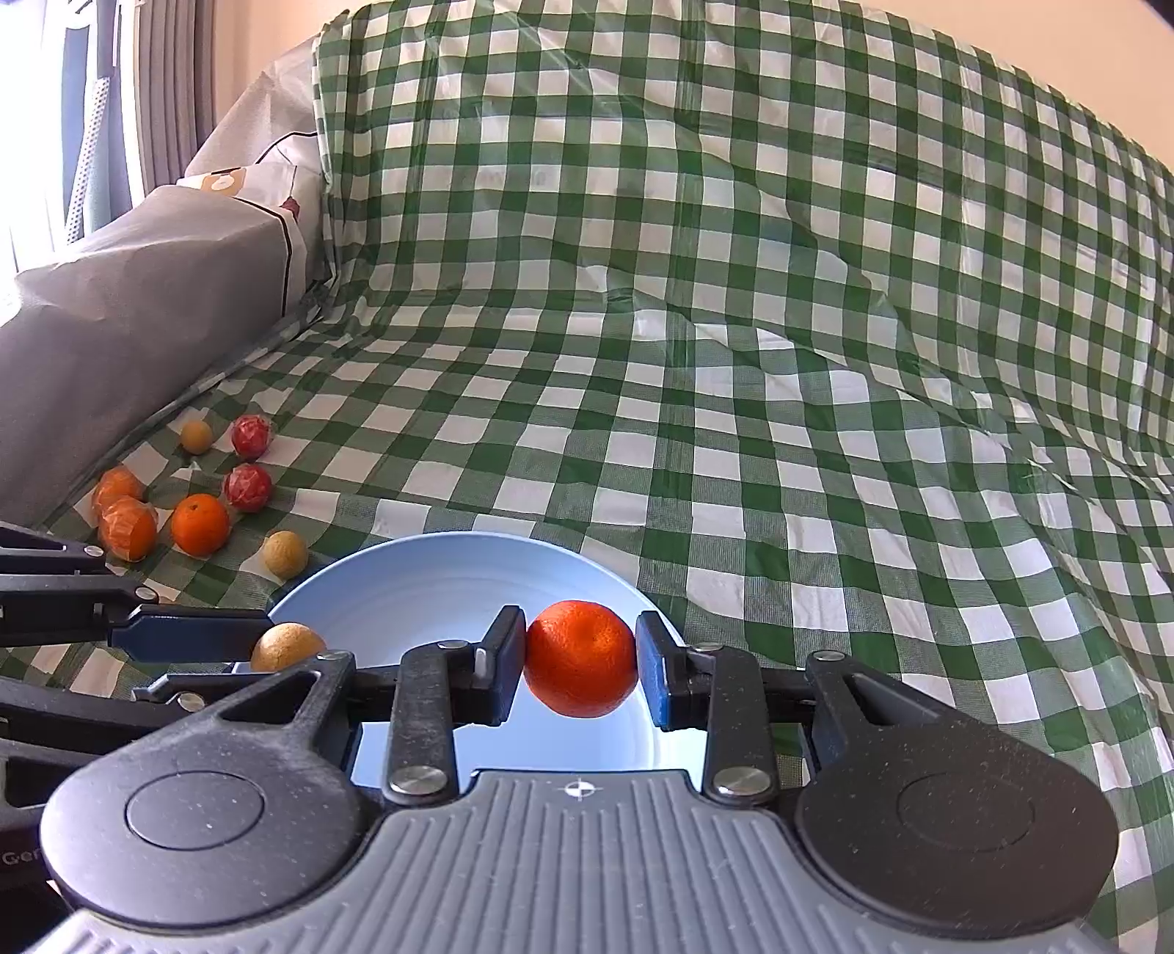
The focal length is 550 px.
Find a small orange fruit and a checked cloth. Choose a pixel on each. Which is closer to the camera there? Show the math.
Small orange fruit: pixel (580, 650), depth ≈ 12.1 cm
Checked cloth: pixel (789, 312), depth ≈ 50.9 cm
Depths: 12.1 < 50.9
Answer: small orange fruit
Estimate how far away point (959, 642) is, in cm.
26.2
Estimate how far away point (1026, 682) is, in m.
0.23
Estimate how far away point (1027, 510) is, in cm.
33.9
